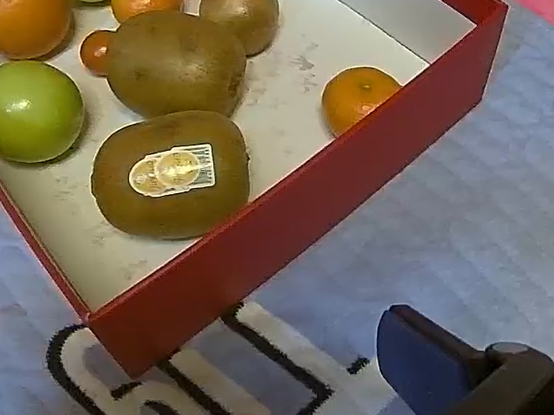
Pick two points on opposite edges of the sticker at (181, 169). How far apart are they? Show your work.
Physical size ≈ 3.4 cm
Edges: (127, 179), (214, 164)
Apparent size = √((214 - 127)² + (179 - 164)²) = 88 px
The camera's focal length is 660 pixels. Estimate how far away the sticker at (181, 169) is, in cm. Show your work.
Distance = focal length · physical size / apparent size = 660 · 3.4 / 88 = 25.5 cm
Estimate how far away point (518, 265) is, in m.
0.250
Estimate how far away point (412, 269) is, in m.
0.258
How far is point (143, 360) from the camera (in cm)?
24.7
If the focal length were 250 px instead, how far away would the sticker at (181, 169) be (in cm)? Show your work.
Distance = focal length · physical size / apparent size = 250 · 3.4 / 88 = 9.7 cm
